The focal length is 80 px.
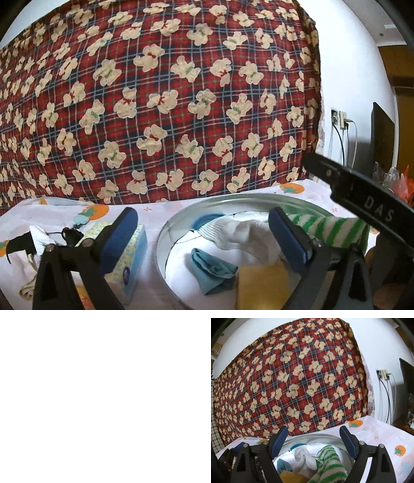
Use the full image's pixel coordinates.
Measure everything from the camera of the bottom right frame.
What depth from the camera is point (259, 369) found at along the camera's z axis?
351 mm

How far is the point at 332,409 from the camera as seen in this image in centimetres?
43.1

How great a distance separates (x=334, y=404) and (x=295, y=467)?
0.363 meters

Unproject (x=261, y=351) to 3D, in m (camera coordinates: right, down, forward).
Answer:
(-0.358, -0.373, 0.358)

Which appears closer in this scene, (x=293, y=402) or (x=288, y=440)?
(x=288, y=440)

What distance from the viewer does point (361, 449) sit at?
0.198ft

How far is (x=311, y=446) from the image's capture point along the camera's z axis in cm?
28.9

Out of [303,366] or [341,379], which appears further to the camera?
[341,379]

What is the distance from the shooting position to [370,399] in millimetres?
384

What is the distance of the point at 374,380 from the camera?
0.424 meters

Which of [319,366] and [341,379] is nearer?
[319,366]

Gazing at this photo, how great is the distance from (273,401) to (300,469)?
1.163 ft

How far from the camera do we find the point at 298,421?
1.411ft

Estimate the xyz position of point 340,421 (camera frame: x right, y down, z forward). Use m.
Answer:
(0.164, 0.100, 0.447)

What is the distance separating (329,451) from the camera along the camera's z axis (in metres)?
0.169

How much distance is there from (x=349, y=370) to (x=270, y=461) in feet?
1.652

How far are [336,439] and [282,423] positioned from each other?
1.059 ft
